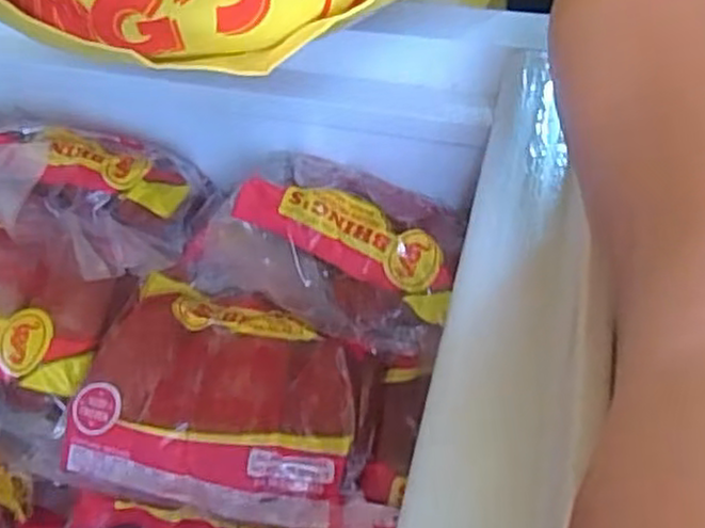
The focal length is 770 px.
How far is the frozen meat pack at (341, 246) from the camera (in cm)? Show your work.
Edge pixels: (209, 212), (449, 303)
Physical size ~ 11.8 cm
Apparent size = sqrt((449 - 209)**2 + (303 - 212)**2) = 257 px
Distance from the camera = focal length * physical size / apparent size = 770 * 11.8 / 257 = 35.4 cm
